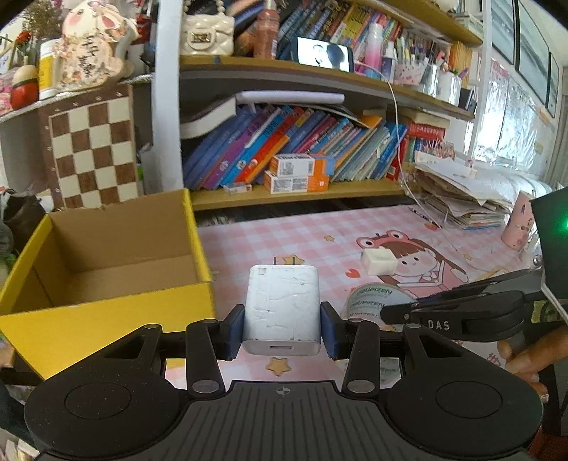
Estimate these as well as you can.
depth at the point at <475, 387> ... 0.048 m
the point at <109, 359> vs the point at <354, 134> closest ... the point at <109, 359>
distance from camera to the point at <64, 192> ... 0.284 m
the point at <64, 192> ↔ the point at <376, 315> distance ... 0.442 m
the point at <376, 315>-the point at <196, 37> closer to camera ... the point at <376, 315>
